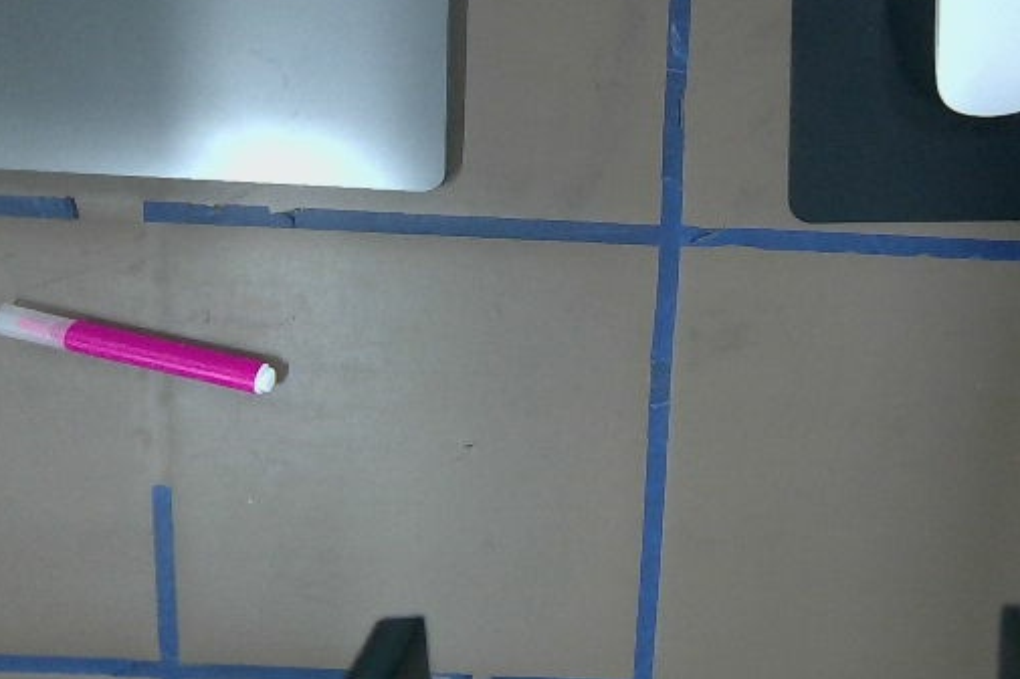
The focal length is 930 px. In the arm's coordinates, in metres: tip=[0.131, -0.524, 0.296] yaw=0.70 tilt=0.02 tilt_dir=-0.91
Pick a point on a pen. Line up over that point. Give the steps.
Pen: pixel (237, 372)
Going straight down, the gripper lands at: (666, 341)
Offset right in the image ≈ -0.206 m
Offset up in the image ≈ -0.011 m
Image right, in the arm's axes = (cos(yaw), sin(yaw)) = (cos(0.70), sin(0.70)) = (0.765, 0.644)
Image up, in the arm's axes = (-sin(yaw), cos(yaw)) = (-0.644, 0.765)
Move = offset right × image right + offset up × image up = -0.206 × (0.765, 0.644) + (-0.011) × (-0.644, 0.765) = (-0.151, -0.141) m
Goal = tip + move = (0.131, -0.524) + (-0.151, -0.141) = (-0.020, -0.665) m
Distance to move = √((-0.151)² + (-0.141)²) = 0.207 m
Lined up to begin with (within 0.02 m)? 0.207 ≥ 0.02, so no
